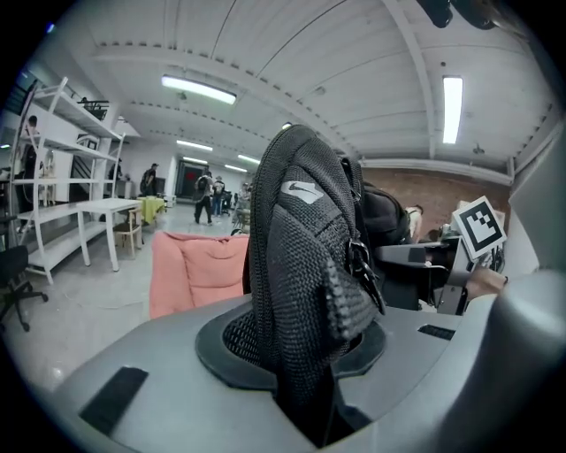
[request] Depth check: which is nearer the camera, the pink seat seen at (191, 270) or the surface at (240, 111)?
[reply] The pink seat seen at (191, 270)
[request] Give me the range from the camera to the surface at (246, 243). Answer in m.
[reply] 0.70 m
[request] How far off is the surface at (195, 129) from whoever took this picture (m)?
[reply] 3.19 m
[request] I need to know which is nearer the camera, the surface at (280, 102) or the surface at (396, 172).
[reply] The surface at (280, 102)
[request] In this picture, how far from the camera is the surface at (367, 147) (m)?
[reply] 2.79 m
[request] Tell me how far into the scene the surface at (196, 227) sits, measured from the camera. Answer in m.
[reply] 3.20 m
